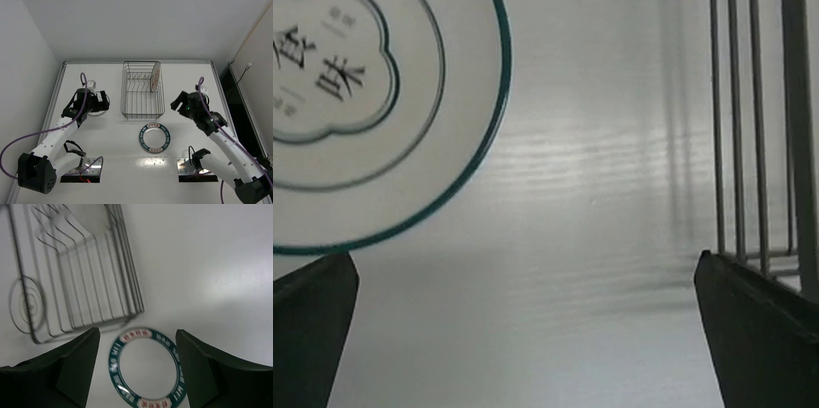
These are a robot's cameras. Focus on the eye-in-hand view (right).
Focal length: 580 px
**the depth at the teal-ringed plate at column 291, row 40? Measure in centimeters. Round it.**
26 cm from the camera.

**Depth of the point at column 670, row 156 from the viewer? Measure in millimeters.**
The camera is 307 mm from the point at column 670, row 156.

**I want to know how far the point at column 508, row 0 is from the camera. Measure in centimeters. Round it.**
The depth is 28 cm.

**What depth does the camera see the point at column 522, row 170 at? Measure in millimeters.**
The point at column 522, row 170 sits about 287 mm away.

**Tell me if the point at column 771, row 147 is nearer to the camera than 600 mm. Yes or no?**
yes

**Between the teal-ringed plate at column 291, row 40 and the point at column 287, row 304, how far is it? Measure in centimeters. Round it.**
About 19 cm.

